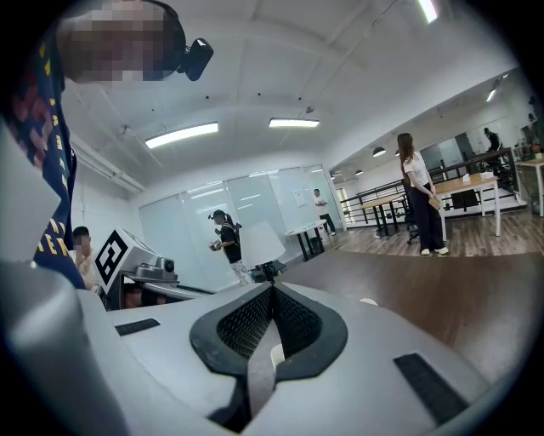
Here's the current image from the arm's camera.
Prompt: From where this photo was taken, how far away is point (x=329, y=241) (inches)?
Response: Roughly 136.0 inches

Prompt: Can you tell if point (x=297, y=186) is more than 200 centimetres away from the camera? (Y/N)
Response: Y

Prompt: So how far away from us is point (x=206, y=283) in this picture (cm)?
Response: Roughly 241.7 centimetres

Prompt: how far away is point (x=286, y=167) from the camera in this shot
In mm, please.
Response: Roughly 3369 millimetres

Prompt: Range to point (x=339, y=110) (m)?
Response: Roughly 2.649 metres

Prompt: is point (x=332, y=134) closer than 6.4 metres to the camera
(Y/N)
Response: Y

